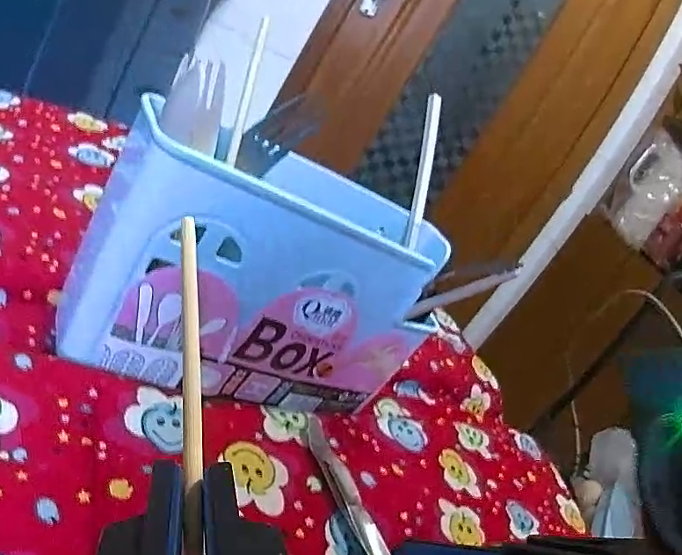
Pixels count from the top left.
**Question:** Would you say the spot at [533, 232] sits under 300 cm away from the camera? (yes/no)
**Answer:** yes

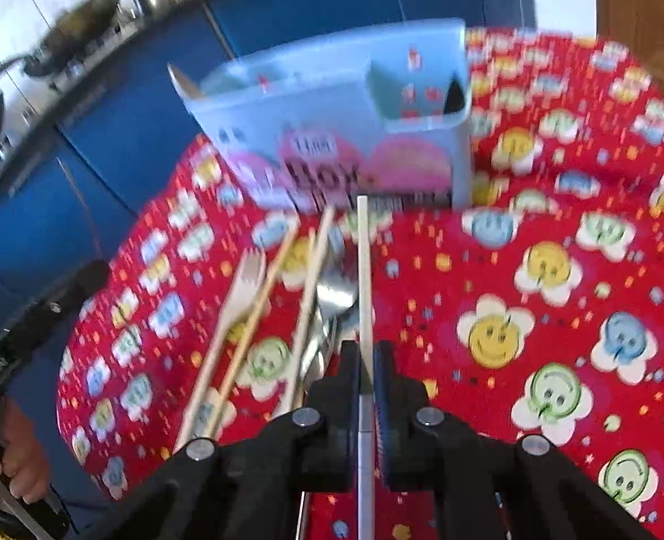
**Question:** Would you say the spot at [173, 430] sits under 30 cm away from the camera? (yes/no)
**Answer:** yes

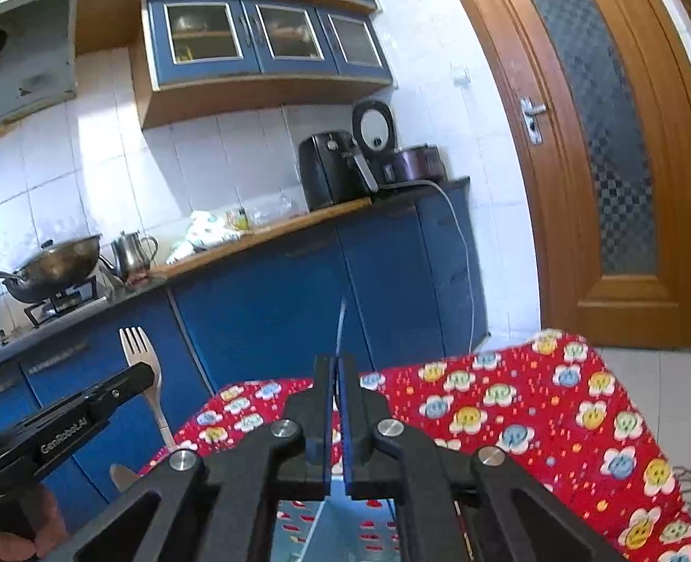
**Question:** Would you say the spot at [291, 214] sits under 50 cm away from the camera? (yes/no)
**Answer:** no

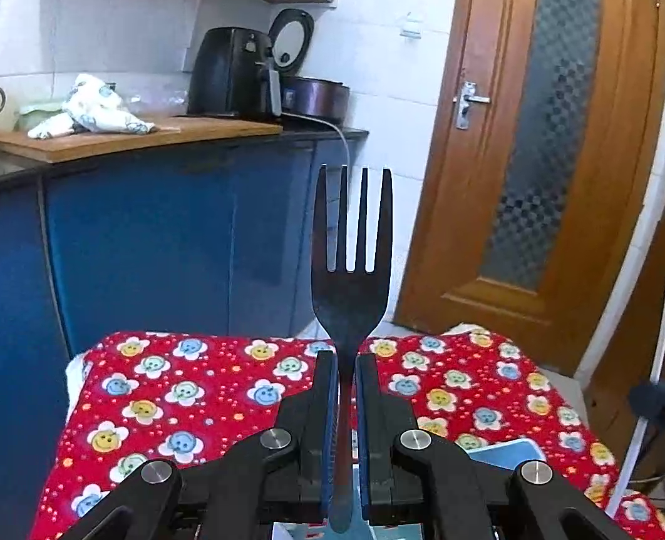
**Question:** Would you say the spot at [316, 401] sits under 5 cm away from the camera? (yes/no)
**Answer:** no

